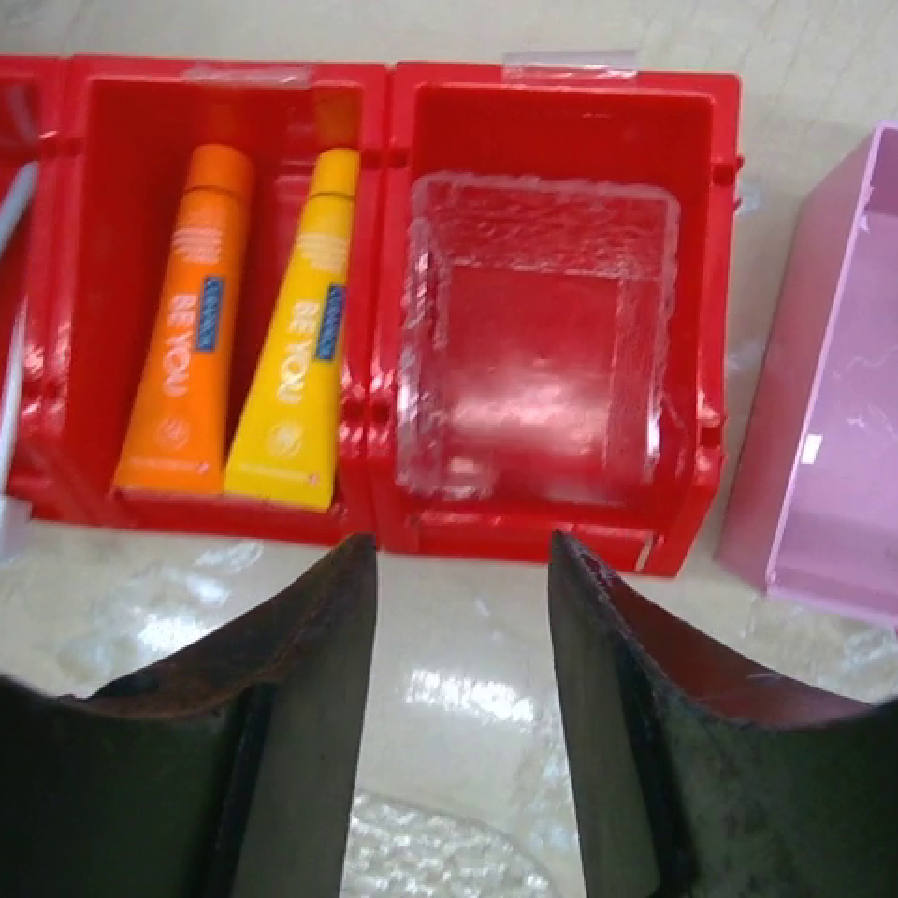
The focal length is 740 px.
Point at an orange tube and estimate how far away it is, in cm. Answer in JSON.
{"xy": [174, 449], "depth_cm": 29.5}
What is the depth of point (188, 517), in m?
0.30
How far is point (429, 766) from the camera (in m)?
0.33
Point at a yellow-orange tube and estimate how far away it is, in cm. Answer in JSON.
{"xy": [287, 438], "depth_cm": 29.3}
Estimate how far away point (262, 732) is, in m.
0.07
